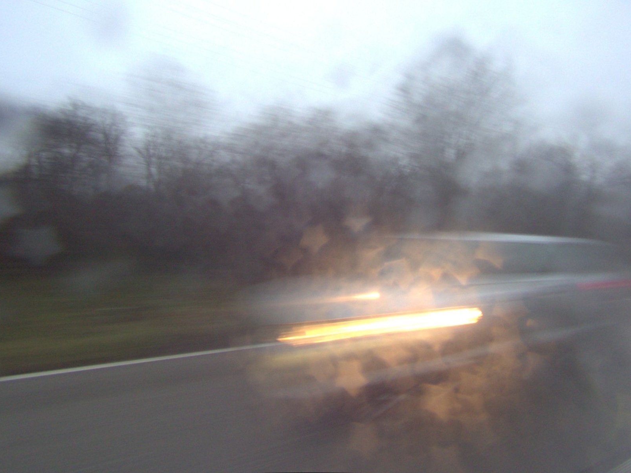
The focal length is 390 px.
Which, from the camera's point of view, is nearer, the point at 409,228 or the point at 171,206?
the point at 171,206

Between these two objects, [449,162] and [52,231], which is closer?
[52,231]

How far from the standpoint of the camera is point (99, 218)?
836 cm

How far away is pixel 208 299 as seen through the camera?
27.2 ft

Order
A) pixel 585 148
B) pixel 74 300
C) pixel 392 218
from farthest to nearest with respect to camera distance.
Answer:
pixel 585 148 → pixel 392 218 → pixel 74 300

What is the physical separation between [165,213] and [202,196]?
1359mm

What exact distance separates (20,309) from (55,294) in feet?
1.90

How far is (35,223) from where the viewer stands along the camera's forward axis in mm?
8287

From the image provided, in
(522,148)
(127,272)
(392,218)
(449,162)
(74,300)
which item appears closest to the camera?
(74,300)

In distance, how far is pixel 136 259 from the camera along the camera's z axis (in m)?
8.79

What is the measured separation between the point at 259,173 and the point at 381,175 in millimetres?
4780

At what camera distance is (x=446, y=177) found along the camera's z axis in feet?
46.3

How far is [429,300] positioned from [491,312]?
0.69m

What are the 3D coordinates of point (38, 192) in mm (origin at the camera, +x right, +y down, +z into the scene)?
(-5780, -873, 8043)

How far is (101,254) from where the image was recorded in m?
8.42

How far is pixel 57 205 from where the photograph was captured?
8984mm

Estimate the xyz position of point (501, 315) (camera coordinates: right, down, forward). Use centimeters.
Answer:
(194, 79, 406)

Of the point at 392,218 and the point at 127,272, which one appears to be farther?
the point at 392,218

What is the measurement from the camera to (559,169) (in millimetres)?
18183

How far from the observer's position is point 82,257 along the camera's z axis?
27.3ft

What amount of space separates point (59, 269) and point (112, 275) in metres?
0.96

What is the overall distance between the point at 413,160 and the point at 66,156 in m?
10.3

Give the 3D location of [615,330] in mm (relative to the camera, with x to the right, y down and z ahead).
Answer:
(3593, 1079, 4693)
